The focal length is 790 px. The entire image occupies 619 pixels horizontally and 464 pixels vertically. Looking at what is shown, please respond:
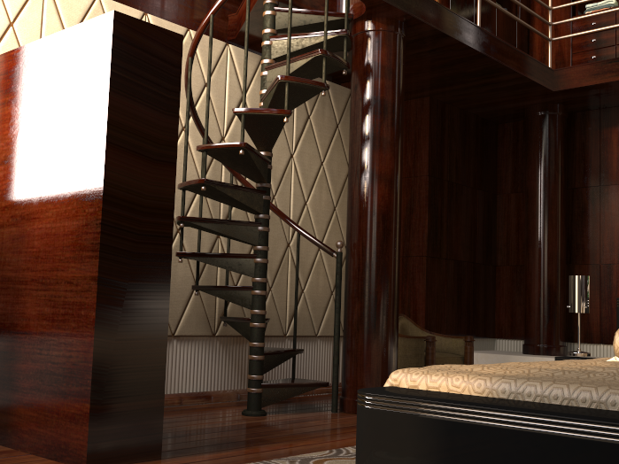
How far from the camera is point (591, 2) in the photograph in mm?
6779

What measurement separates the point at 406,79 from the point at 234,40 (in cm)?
134

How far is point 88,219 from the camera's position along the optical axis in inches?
106

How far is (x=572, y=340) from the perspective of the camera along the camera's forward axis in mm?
6106

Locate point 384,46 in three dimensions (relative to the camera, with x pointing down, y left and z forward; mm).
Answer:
(-1043, -423, 4421)

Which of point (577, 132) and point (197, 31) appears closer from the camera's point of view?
point (197, 31)

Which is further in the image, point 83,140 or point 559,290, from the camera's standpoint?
point 559,290

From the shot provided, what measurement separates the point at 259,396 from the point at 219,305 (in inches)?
30.3

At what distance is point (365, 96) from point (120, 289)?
219 centimetres

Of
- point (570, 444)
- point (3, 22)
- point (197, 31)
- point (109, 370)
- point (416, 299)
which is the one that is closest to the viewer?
point (570, 444)

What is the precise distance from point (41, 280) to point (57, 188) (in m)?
0.34

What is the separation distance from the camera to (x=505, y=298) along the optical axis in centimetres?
653

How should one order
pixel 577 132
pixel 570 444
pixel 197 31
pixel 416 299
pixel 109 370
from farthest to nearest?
pixel 577 132
pixel 416 299
pixel 197 31
pixel 109 370
pixel 570 444

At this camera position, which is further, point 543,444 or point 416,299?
point 416,299

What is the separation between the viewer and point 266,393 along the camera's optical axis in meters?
4.06

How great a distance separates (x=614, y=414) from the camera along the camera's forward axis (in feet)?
5.87

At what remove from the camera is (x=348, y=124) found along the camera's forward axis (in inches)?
221

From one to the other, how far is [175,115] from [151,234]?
1.49ft

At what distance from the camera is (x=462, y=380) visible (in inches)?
85.9

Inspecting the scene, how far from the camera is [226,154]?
3878 mm

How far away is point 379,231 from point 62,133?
1967 mm

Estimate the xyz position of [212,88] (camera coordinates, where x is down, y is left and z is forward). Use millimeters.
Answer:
(-848, 577, 4662)

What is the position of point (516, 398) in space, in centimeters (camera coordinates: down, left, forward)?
(44, -54, 206)
